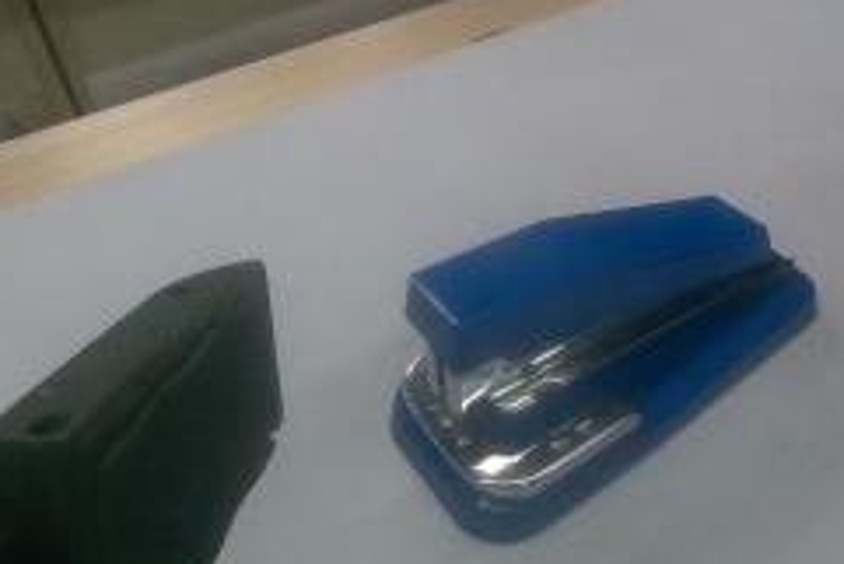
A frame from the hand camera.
Check the length of the blue stapler @ 597,320. Use centimeters.
approx. 11.6 centimeters
How wide is the blue top cover @ 590,267 where the fingers would close on it, in centimeters?
approx. 2.7 centimeters
